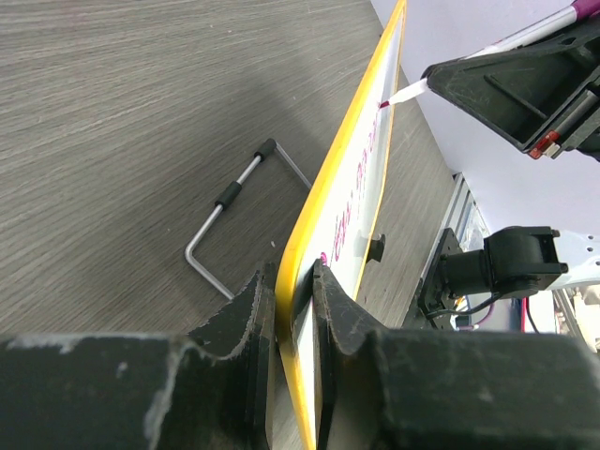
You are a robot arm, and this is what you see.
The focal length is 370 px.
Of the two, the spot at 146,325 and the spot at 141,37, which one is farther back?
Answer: The spot at 141,37.
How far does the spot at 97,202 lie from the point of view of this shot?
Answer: 0.220 m.
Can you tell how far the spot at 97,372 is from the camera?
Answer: 0.032 m.
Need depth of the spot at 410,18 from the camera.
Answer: 0.650 m.
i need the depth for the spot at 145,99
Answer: 0.264 m.
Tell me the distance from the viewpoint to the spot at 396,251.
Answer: 0.479 m.
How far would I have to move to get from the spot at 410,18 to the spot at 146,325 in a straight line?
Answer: 0.673 m.
